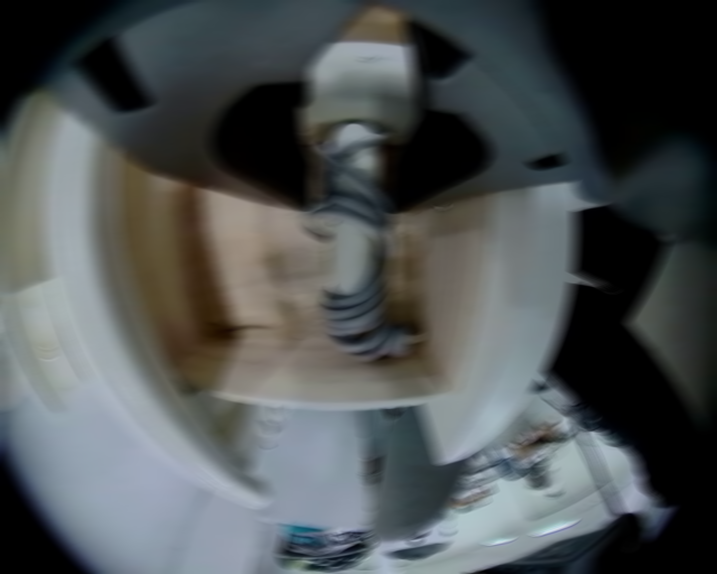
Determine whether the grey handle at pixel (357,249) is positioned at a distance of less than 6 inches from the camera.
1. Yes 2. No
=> 1
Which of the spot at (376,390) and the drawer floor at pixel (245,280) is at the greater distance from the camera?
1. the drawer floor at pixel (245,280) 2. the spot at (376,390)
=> 1
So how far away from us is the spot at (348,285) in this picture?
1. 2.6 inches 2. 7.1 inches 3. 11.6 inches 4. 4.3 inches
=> 4
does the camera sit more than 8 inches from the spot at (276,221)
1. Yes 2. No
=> 2
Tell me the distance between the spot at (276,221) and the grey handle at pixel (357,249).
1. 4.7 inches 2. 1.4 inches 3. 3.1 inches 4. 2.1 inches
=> 3
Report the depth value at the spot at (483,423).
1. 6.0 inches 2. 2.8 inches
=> 2
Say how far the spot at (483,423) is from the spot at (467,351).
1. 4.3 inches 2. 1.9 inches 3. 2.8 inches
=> 2
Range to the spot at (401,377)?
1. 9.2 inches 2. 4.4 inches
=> 2
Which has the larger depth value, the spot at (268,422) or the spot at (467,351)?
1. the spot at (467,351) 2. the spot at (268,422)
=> 2
